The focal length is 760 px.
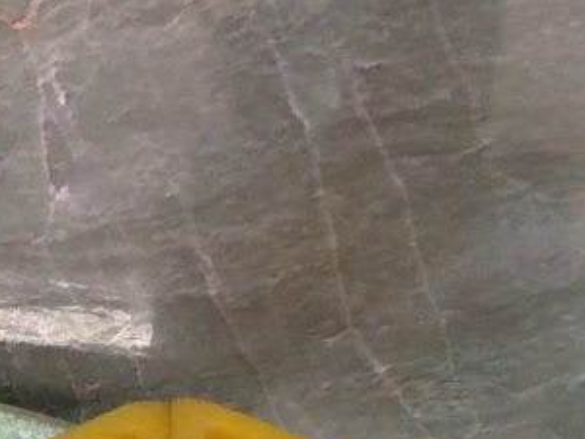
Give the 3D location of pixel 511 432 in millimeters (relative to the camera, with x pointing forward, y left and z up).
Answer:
(106, -27, -27)

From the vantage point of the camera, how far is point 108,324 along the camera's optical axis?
4.20 inches

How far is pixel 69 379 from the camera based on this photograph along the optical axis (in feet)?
0.36

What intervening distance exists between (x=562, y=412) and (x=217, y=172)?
53mm

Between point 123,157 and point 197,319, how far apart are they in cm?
2.4

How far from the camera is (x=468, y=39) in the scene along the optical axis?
90mm

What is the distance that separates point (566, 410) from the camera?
0.10m

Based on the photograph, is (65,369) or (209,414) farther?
(65,369)

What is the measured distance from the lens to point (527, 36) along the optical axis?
0.09m

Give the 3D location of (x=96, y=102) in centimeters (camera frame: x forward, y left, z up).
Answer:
(9.7, 2.6, 1.5)

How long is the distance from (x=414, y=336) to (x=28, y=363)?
0.06 m

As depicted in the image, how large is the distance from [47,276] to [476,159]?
5.9 cm

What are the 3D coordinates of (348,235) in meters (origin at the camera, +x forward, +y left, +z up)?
(0.099, -0.007, -0.002)

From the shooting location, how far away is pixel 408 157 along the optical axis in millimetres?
95

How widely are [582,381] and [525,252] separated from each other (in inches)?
0.72

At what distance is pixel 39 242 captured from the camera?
0.340 ft

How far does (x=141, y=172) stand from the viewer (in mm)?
99

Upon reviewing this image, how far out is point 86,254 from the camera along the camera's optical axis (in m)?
0.10
